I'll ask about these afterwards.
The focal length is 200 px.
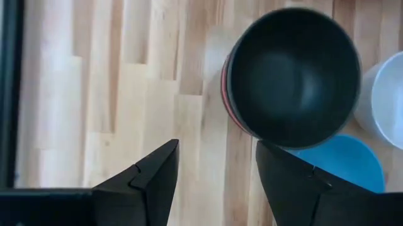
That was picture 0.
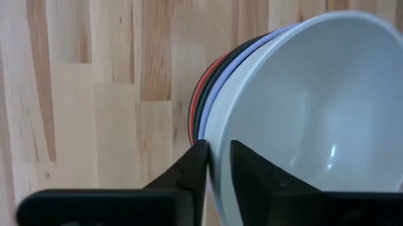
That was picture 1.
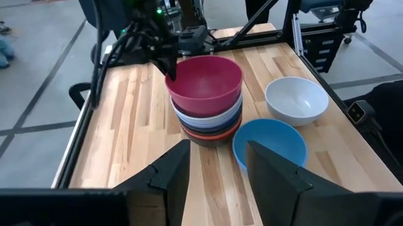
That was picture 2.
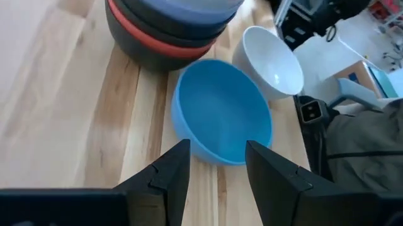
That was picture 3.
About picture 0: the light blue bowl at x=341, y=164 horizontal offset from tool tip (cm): 22 right
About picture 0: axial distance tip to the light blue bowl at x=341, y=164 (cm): 19
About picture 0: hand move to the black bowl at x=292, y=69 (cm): 11 right, 2 up, 19 forward
